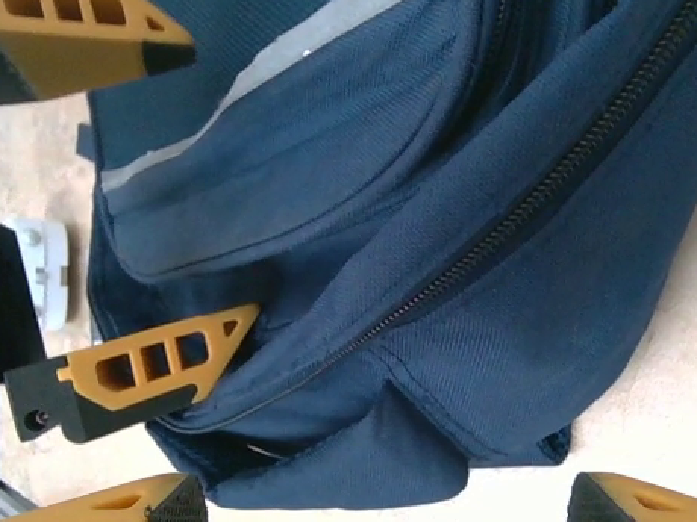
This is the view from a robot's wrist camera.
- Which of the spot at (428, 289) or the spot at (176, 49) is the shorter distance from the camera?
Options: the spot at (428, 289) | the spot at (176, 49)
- the spot at (428, 289)
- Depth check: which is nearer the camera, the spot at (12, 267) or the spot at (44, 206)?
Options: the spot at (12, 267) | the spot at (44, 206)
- the spot at (12, 267)
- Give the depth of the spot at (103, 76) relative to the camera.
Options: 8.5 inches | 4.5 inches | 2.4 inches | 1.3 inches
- 8.5 inches
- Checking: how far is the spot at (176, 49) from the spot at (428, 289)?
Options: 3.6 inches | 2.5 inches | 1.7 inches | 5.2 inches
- 5.2 inches
